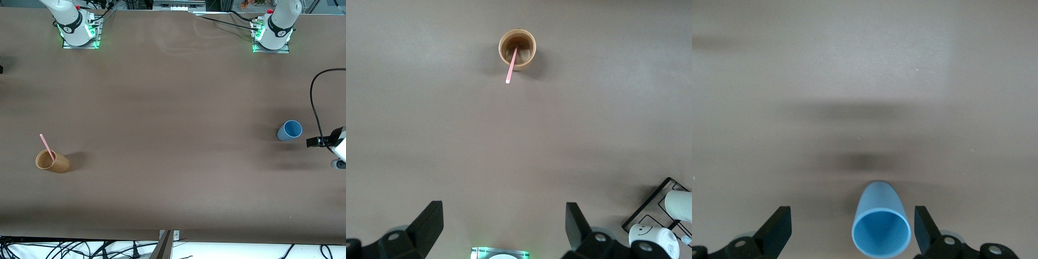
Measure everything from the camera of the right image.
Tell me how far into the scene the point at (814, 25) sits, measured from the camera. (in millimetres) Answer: 300 millimetres
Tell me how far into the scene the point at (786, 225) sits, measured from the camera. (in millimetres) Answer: 142 millimetres
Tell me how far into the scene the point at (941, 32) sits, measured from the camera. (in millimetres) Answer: 299 millimetres
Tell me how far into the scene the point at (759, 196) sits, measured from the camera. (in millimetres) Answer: 378 millimetres
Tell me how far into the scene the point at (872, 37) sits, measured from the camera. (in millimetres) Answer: 303 millimetres
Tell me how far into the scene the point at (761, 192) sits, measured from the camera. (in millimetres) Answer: 376 millimetres
